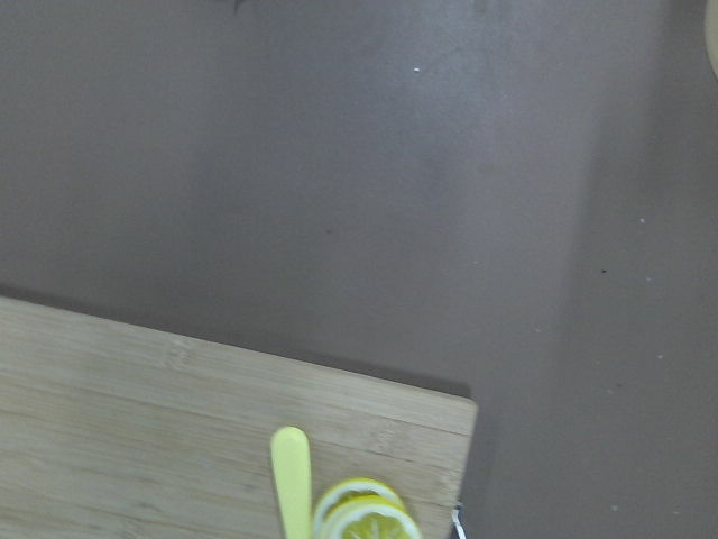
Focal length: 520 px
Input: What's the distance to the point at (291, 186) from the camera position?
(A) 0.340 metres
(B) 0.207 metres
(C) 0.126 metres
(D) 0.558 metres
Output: A
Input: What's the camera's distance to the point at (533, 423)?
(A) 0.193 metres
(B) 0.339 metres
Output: B
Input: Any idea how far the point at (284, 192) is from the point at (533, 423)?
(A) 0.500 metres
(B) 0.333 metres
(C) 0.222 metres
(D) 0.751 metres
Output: C
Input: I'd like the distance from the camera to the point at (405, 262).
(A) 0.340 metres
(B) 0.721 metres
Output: A
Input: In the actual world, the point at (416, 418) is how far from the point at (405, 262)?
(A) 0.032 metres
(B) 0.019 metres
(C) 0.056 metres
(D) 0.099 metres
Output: D
